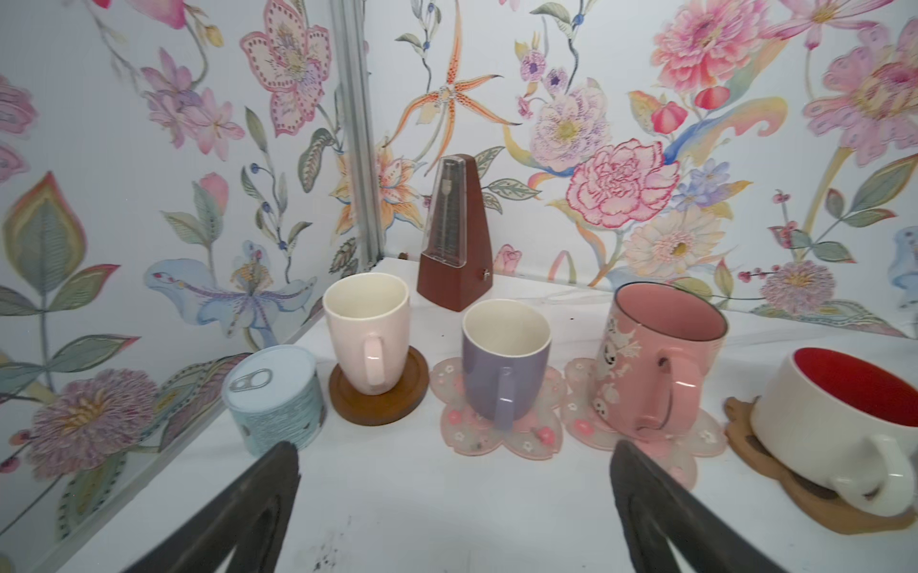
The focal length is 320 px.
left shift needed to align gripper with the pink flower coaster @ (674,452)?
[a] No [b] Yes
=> a
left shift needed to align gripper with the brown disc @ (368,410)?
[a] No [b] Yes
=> b
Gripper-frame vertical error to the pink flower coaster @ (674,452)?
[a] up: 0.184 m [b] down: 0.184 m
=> b
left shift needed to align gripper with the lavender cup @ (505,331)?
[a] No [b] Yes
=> a
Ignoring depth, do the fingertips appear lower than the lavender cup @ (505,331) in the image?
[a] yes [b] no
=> a
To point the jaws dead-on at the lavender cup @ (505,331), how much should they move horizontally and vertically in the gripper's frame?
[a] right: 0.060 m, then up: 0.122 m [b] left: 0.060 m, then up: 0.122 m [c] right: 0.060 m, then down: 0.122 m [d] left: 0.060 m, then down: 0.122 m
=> c
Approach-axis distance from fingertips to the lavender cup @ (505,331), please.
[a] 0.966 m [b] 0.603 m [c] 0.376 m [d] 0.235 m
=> d
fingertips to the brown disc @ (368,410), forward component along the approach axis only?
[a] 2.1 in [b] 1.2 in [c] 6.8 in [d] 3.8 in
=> c
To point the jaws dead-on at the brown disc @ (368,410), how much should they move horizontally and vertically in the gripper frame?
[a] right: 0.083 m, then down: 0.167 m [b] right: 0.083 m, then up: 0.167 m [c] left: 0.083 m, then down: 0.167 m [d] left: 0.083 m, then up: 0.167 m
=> c
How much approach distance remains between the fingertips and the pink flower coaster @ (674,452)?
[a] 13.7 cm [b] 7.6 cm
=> a
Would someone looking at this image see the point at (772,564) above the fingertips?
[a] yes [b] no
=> b
